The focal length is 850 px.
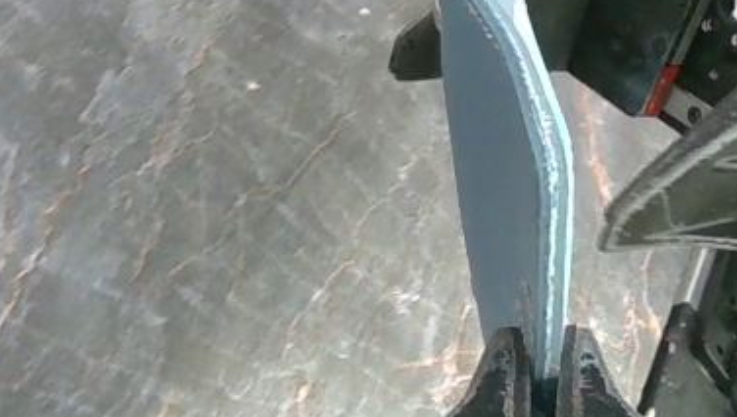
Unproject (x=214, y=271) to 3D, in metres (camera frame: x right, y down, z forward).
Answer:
(-0.046, 0.020, 0.280)

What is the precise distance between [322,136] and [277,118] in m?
0.019

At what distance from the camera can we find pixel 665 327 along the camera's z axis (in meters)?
0.422

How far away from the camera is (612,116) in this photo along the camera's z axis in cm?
45.6

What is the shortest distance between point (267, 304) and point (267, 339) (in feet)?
0.039

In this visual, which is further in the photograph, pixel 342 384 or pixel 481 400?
pixel 342 384

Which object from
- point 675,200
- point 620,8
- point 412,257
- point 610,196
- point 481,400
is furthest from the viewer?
point 610,196

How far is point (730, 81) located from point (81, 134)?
201 mm

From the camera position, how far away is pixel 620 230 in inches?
7.72

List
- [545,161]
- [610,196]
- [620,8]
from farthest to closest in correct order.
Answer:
[610,196] → [620,8] → [545,161]

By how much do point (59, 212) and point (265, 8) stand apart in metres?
0.113

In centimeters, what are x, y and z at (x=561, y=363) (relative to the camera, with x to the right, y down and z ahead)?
(2.8, 2.2, 11.9)

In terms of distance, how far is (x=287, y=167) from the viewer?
1.019 feet

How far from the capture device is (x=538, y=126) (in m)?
0.133

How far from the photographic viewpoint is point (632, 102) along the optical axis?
0.282 meters

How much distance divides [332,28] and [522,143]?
8.77 inches

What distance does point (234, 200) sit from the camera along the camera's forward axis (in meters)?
0.293

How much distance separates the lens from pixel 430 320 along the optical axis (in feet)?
1.070

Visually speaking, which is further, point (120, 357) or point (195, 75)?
point (195, 75)

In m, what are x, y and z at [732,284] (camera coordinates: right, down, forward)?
(0.209, 0.044, 0.460)

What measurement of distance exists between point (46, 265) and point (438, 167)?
159 millimetres

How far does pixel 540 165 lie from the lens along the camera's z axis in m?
0.132

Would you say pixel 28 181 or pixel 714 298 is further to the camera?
pixel 714 298
